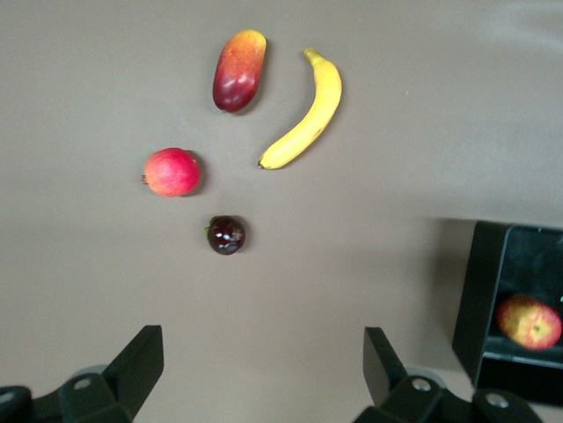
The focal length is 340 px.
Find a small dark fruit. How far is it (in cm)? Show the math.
Pixel: (225, 229)
Opposite edges: (226, 215), (226, 254)
Span in pixels = 254 − 215 = 39 px
Physical span ≈ 5.9 cm
Depth = focal length × physical span / span in pixels = 340 × 5.9 / 39 = 51.4 cm
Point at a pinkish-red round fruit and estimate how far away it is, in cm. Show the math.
Pixel: (171, 175)
Opposite edges: (144, 172), (199, 172)
Span in pixels = 199 − 144 = 55 px
Physical span ≈ 7.9 cm
Depth = focal length × physical span / span in pixels = 340 × 7.9 / 55 = 48.8 cm
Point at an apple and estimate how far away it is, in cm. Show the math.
Pixel: (526, 321)
Opposite edges: (517, 343), (540, 301)
Span in pixels = √((540 − 517)² + (343 − 301)²) = 48 px
Physical span ≈ 6.7 cm
Depth = focal length × physical span / span in pixels = 340 × 6.7 / 48 = 47.5 cm
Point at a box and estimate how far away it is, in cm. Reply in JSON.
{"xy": [515, 259], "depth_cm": 53.0}
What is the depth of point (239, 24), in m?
0.52
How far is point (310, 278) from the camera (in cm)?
56.7
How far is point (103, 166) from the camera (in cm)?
57.3
